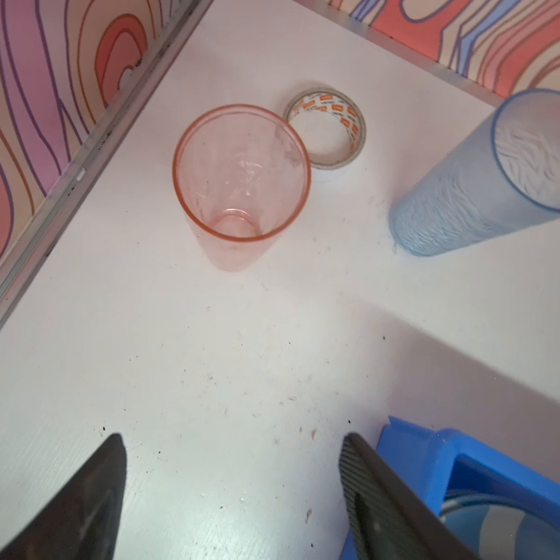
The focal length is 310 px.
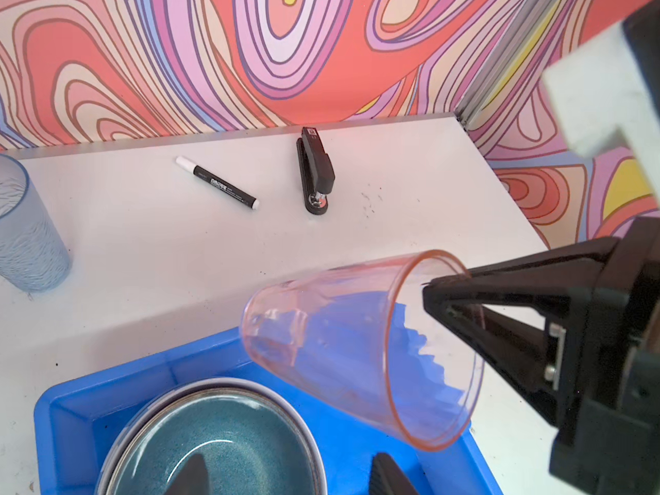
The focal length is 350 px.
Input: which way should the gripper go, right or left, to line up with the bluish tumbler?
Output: left
